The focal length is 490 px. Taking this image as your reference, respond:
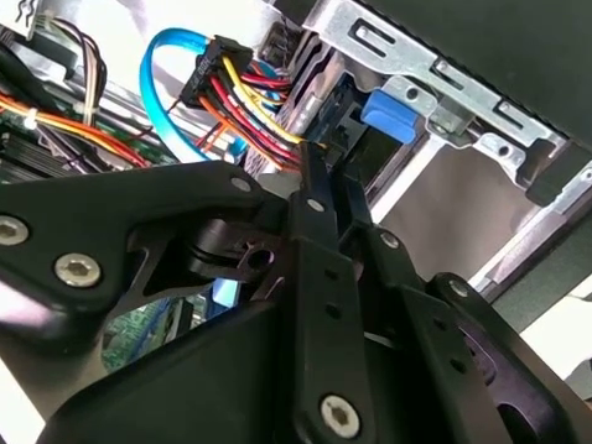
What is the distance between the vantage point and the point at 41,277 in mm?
67

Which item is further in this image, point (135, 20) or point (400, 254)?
point (135, 20)

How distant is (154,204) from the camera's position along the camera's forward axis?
0.302 feet

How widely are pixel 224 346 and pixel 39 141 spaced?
0.274m

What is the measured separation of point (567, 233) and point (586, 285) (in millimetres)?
284

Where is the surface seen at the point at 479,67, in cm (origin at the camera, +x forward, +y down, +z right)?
(12.4, -3.9, 4.6)

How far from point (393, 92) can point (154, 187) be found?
7.8 centimetres

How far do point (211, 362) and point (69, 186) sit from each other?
0.134 feet

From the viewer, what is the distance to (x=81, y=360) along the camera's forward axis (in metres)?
0.071

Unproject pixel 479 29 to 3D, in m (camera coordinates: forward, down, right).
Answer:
(0.118, -0.047, 0.045)

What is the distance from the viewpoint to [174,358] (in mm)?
70

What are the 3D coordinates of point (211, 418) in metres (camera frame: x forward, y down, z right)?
(0.064, 0.026, -0.011)

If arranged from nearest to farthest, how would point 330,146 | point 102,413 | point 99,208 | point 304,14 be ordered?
point 102,413 < point 99,208 < point 304,14 < point 330,146

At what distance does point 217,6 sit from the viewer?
27.3 centimetres

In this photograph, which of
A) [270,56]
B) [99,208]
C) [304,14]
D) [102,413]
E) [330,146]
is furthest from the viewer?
[270,56]

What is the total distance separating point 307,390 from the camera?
0.066 metres

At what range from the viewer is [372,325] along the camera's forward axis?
106 millimetres

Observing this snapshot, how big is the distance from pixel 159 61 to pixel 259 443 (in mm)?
271

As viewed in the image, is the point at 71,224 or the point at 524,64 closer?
the point at 71,224

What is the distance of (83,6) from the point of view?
0.901 feet

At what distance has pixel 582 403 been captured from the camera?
95mm
